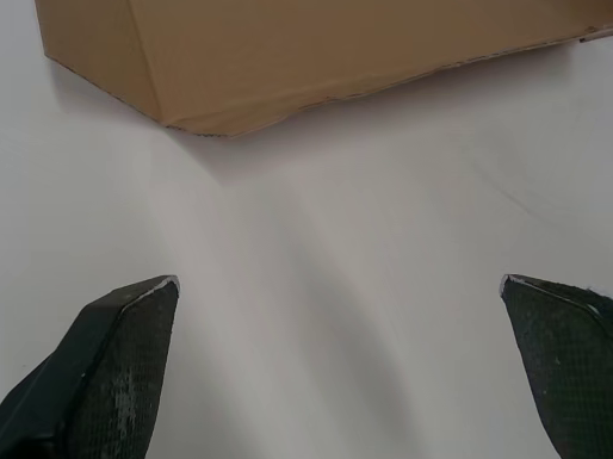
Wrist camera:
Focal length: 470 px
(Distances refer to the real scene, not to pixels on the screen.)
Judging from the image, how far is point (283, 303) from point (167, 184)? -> 6.3 cm
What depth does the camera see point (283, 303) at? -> 16.8 cm
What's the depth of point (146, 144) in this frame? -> 18.7 cm
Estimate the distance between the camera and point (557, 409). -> 8.0 cm
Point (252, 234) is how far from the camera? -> 17.8 cm
